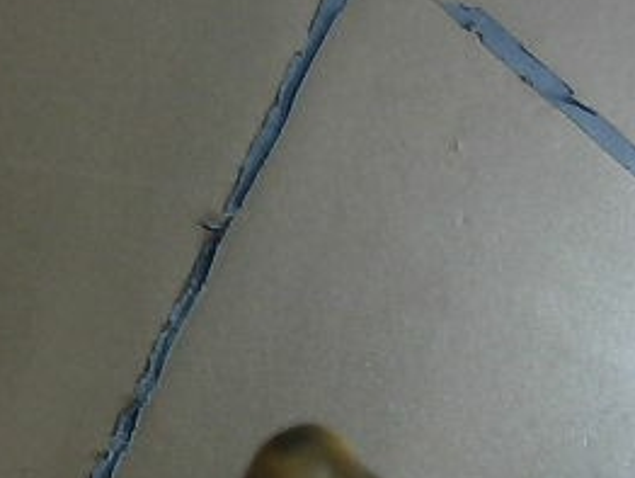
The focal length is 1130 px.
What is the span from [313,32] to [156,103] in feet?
0.206

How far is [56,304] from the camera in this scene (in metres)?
0.328

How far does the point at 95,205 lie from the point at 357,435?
14.7cm

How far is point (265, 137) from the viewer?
365 mm

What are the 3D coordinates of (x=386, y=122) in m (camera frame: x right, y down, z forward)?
(0.024, -0.040, 0.396)

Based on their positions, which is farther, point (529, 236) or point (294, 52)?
point (529, 236)

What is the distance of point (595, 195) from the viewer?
47.8 cm

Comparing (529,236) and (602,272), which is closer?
(529,236)

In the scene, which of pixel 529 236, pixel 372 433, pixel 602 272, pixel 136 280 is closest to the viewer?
pixel 136 280

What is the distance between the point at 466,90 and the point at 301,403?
0.420ft

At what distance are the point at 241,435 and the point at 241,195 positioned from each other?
84 millimetres

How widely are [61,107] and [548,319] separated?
243 mm

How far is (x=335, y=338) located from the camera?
40.3 centimetres

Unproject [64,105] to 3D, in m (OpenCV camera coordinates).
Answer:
(-0.072, -0.038, 0.316)

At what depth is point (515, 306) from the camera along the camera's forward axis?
0.461 m

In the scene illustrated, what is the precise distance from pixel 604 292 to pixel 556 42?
11.6 cm

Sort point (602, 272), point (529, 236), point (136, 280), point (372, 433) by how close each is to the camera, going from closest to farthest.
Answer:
point (136, 280) → point (372, 433) → point (529, 236) → point (602, 272)

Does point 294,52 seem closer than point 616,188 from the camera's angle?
Yes

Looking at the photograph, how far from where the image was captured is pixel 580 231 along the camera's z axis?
1.566 feet

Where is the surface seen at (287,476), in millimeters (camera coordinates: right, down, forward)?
(-4, 33, 154)

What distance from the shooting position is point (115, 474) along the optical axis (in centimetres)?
35.4

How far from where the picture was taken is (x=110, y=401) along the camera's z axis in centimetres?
34.8

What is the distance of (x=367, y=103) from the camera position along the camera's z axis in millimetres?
389
